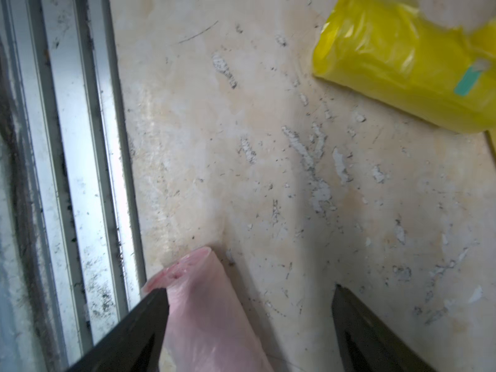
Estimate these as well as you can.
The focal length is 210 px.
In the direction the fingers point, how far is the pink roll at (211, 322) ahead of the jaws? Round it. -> 2 cm
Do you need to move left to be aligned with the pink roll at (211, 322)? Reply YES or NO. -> YES
